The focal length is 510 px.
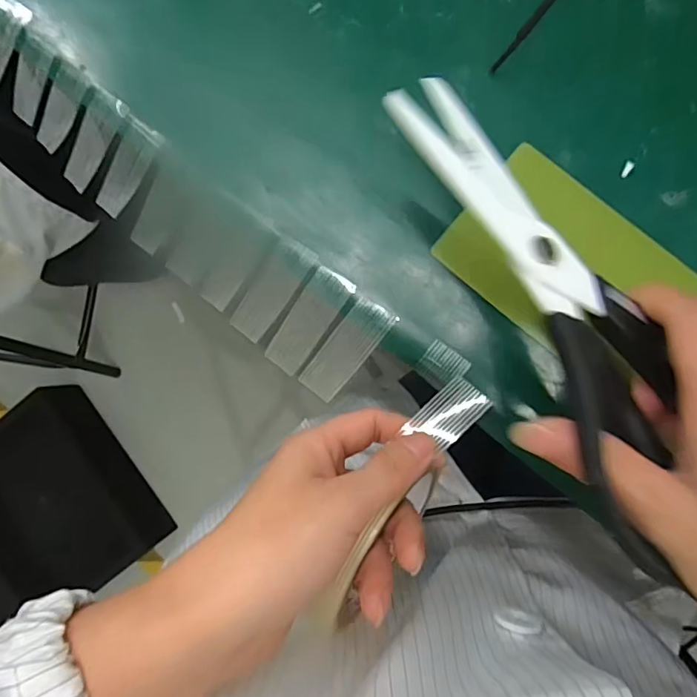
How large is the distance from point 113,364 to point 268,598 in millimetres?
963

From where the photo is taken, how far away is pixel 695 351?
159mm

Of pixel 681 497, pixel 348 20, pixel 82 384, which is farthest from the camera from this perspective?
pixel 82 384

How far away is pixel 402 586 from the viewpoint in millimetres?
248

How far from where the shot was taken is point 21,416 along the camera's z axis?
3.102 ft

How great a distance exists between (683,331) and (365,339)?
0.411 feet

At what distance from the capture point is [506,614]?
8.83 inches

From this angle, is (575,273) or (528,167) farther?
(528,167)

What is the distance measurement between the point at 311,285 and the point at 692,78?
0.19 metres

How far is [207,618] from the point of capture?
15.8 centimetres

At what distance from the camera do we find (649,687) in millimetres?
215

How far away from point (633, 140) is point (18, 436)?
1.07 metres

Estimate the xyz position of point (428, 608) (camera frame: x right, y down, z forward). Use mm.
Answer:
(37, 120, 233)

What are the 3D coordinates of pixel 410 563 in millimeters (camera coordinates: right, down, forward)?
(24, 83, 196)

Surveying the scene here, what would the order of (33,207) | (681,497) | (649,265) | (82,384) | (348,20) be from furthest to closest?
(82,384) → (33,207) → (348,20) → (649,265) → (681,497)

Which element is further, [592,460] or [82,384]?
[82,384]

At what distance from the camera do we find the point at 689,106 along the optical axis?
0.22m

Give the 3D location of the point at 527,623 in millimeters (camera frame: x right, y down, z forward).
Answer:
(77, 118, 218)

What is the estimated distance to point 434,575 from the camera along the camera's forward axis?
257 millimetres

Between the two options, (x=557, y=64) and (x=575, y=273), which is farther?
(x=557, y=64)

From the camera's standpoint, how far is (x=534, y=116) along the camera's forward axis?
9.04 inches

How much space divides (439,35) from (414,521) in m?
0.22

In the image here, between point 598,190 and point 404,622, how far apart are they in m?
0.21
